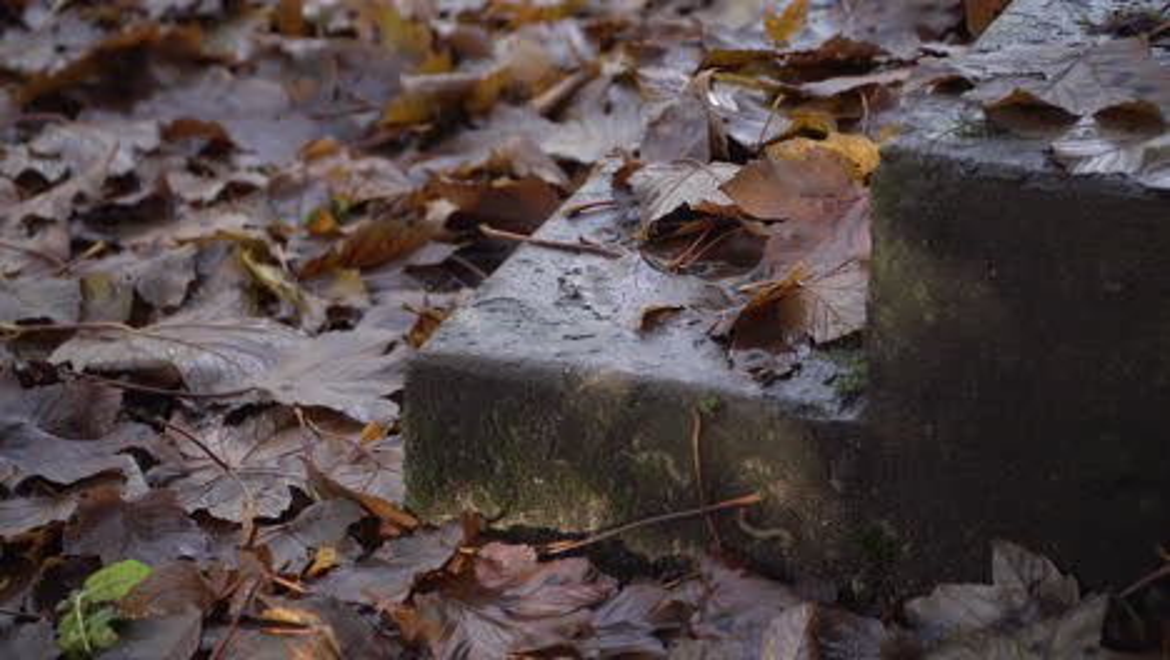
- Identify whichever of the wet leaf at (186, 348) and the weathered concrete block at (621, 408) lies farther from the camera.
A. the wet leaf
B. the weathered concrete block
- A.
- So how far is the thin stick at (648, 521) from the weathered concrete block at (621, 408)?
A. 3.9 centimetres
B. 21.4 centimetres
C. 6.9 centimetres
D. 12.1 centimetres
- C.
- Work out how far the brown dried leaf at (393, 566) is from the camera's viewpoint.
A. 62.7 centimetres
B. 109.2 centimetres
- B.
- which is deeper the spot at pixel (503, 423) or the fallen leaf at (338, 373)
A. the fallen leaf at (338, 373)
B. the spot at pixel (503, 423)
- A.
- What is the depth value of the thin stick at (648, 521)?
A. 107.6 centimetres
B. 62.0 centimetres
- A.
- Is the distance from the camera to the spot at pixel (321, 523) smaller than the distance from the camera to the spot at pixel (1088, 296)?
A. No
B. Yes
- A.
